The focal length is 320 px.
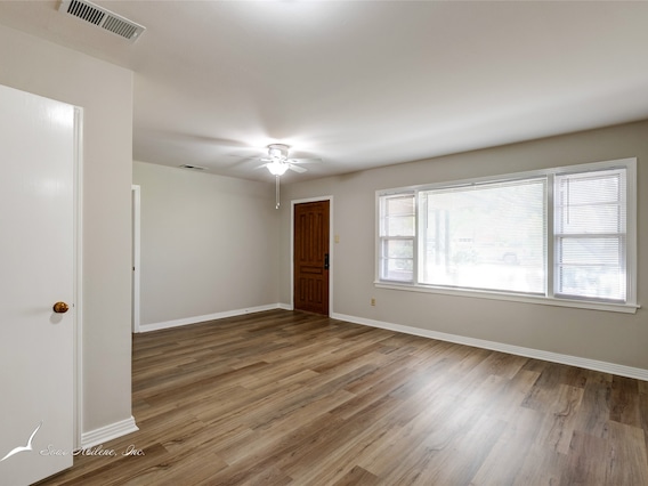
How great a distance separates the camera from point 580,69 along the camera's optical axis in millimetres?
2220

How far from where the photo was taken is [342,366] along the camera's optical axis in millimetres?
3490

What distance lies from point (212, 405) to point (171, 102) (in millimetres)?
2583

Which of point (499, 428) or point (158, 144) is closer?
point (499, 428)

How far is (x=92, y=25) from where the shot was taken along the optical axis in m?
1.76

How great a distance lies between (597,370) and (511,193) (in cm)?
212

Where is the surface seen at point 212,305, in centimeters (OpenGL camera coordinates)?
(-198, -111, -568)

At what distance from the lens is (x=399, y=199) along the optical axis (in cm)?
506

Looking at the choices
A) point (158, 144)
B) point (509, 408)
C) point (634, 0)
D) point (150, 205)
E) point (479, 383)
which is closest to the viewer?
point (634, 0)

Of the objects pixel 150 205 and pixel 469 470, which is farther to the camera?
pixel 150 205

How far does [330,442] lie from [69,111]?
2624 millimetres

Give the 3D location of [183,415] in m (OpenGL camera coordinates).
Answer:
(-1.09, -1.34, -2.46)

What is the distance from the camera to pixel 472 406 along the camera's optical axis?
265 centimetres

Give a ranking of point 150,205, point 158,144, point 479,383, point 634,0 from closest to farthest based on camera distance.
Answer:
point 634,0, point 479,383, point 158,144, point 150,205

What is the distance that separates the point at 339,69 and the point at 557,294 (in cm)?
342

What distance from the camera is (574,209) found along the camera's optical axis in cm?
357

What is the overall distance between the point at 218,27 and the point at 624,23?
2.23 meters

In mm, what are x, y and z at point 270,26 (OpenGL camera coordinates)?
(-293, 1194, -1764)

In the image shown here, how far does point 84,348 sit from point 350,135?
9.97ft

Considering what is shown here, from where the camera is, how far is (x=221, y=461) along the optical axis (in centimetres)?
195

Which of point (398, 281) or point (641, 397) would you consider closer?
point (641, 397)

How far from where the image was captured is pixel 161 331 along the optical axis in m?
4.89

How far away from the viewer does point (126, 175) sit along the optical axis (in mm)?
2216
